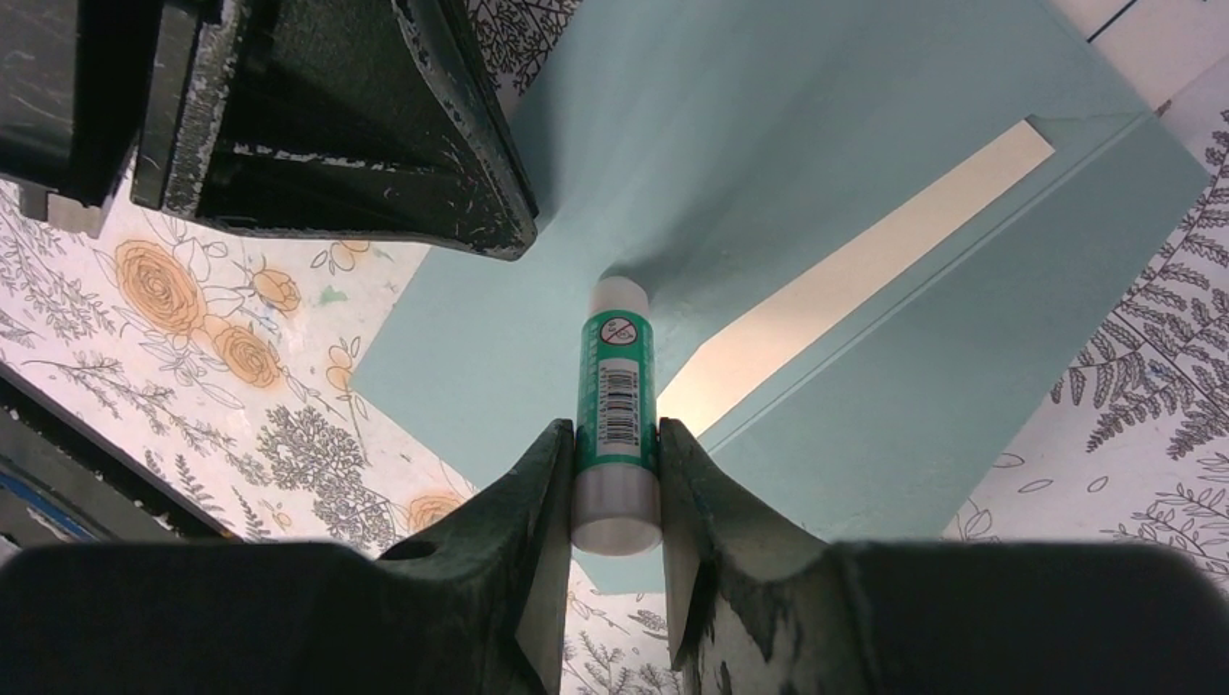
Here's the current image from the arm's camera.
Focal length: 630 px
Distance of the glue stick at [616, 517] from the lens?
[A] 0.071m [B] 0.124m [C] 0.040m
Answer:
[B]
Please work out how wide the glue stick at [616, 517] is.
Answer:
0.017m
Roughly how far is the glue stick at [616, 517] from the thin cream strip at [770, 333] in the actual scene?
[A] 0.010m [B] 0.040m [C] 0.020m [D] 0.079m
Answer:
[D]
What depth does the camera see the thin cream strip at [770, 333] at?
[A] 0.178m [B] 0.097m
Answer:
[A]
